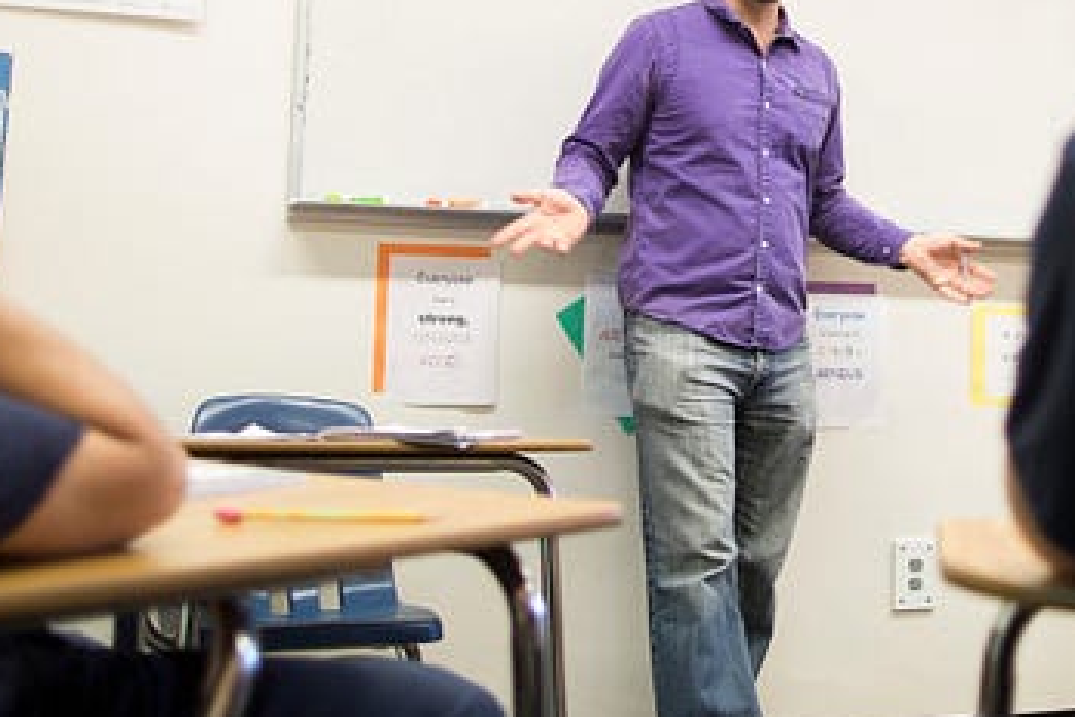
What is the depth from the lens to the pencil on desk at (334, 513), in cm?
100.7
